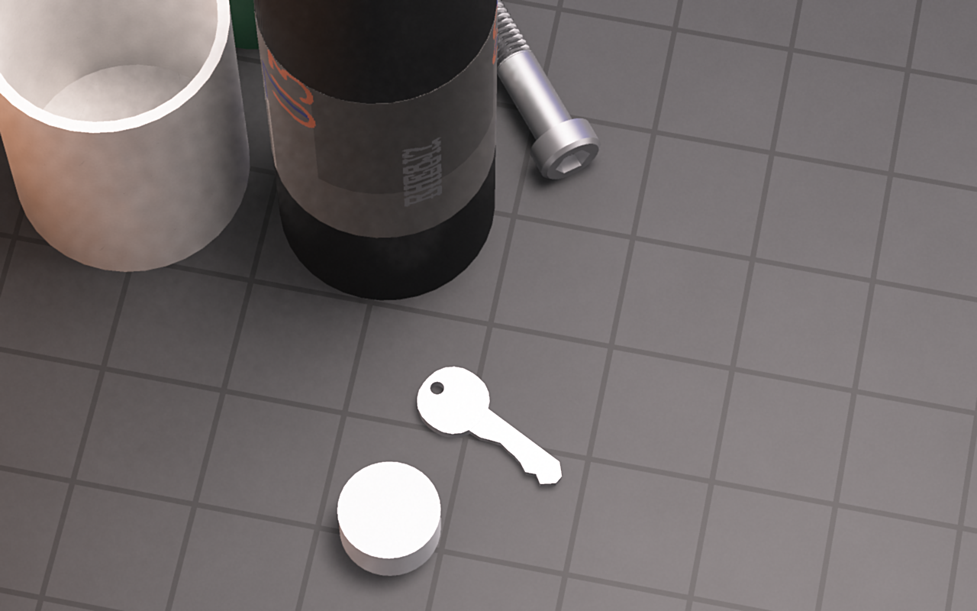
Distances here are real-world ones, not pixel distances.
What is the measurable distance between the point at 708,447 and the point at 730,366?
2.5 cm

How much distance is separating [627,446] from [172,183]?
0.141m

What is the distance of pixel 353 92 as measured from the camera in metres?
0.802

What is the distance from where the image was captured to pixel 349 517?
34.24 inches

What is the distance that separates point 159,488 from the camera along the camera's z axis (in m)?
0.888

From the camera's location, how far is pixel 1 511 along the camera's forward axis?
34.84 inches

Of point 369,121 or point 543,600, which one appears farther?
point 543,600

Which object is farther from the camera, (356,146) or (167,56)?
(167,56)

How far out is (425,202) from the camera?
86.0 centimetres

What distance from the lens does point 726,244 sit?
3.013 feet

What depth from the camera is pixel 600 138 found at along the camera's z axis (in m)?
0.932

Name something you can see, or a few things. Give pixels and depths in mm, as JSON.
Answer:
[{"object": "key", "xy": [479, 421], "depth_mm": 893}]

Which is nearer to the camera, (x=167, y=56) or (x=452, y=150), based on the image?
(x=452, y=150)

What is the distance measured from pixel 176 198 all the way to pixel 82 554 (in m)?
0.098

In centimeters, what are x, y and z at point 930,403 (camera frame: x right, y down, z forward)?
(12.0, 2.7, 89.9)

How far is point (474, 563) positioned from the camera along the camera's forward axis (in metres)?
0.879

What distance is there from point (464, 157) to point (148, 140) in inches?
3.19

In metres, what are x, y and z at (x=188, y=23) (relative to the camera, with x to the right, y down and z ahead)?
(-0.081, -0.077, 0.902)
